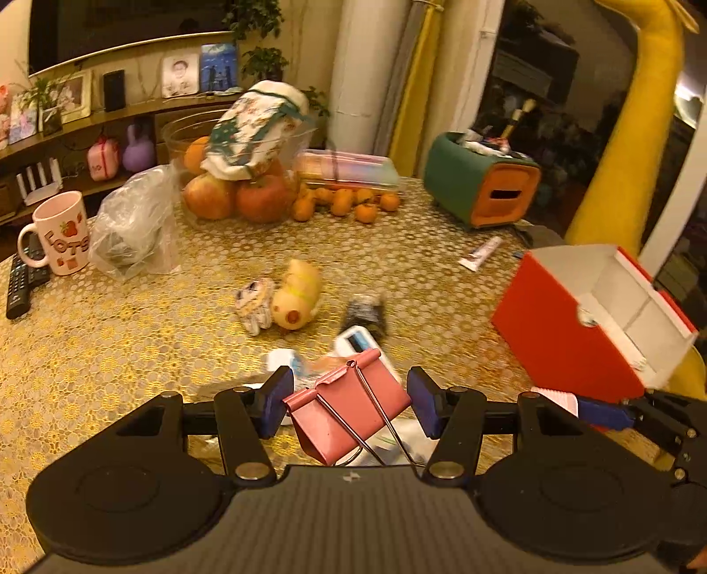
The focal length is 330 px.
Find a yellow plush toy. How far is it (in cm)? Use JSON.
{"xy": [293, 307], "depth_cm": 32.0}
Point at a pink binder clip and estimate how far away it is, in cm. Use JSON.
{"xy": [349, 403], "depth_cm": 12.4}
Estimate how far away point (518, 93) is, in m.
1.55
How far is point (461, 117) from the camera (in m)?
1.44
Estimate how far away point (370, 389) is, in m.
0.13
